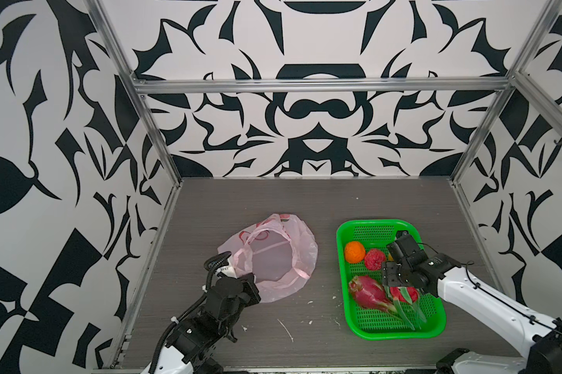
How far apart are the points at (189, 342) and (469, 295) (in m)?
0.52
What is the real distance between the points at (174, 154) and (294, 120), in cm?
52.4
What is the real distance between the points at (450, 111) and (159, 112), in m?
1.04
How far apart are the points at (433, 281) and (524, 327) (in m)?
0.16
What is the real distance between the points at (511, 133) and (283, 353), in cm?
99.8
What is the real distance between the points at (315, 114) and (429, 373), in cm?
87.1
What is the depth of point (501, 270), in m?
1.02
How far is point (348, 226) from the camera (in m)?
0.97
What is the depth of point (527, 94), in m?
0.86
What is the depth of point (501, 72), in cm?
95.1
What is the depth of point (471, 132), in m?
1.12
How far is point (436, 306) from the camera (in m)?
0.81
